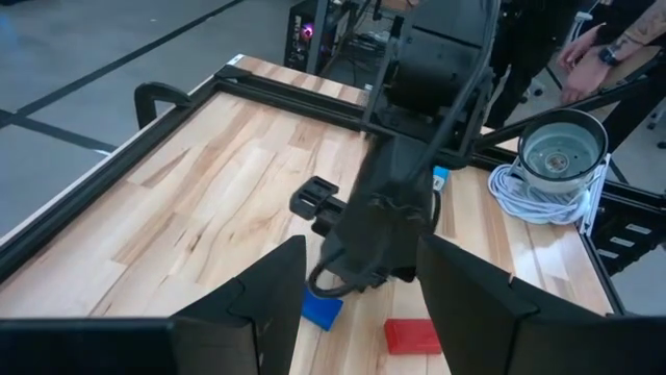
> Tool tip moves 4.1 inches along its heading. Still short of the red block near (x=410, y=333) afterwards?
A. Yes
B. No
A
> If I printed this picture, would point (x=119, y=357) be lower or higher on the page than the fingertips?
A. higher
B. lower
B
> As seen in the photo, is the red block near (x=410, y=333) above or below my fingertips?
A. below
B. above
A
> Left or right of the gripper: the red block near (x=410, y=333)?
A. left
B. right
B
